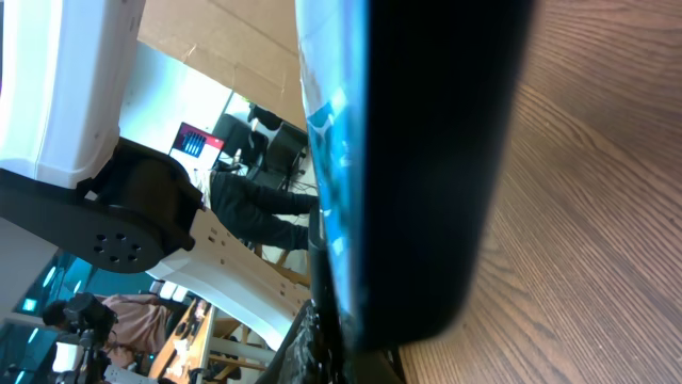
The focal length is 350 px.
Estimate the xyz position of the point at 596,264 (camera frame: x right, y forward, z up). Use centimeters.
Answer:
(24.0, 31.8, -6.8)

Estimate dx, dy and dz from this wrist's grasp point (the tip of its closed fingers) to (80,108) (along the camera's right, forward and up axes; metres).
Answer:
(-0.159, 0.117, 0.086)

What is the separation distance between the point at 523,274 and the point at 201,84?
3.748m

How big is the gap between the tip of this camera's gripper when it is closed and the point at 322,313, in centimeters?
1.6

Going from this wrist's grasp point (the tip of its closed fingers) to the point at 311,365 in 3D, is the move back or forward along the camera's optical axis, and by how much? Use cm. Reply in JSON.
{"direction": "back", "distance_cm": 3.5}

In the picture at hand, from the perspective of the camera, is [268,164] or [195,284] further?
[268,164]

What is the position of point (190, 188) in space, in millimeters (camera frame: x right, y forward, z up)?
(-139, 324, 2)

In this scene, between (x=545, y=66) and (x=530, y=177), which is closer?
(x=530, y=177)

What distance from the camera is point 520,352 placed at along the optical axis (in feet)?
1.128

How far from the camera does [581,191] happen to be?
0.356m

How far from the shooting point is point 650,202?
0.987 ft

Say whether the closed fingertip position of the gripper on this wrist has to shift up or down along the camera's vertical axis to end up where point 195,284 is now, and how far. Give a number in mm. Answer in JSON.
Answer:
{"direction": "down", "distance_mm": 55}

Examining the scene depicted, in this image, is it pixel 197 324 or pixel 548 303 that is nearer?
pixel 548 303

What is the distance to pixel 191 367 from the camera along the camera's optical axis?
4.622 ft

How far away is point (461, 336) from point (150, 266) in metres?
0.345

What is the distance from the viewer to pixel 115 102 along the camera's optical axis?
0.237 m

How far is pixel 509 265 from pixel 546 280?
0.045m

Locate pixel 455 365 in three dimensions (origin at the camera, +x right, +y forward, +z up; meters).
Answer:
(0.137, 0.400, -0.204)

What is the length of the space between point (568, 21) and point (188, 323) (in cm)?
193.9

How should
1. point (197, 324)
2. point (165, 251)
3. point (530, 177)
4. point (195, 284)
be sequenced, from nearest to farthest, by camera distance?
1. point (165, 251)
2. point (195, 284)
3. point (530, 177)
4. point (197, 324)

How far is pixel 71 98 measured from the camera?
20.8cm

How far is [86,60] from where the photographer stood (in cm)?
19.7

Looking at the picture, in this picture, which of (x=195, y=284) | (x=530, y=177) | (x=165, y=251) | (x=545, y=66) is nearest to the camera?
(x=165, y=251)

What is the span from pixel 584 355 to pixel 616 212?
0.437 feet

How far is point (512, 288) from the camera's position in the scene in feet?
1.244

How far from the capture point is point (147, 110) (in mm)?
3462

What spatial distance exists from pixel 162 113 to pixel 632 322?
12.800ft
